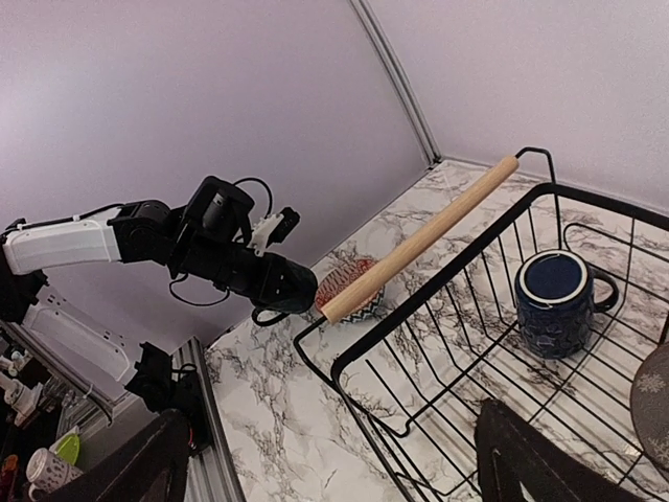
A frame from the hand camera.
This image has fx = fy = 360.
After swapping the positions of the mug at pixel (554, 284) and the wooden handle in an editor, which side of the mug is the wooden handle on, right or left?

right

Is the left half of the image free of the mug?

yes

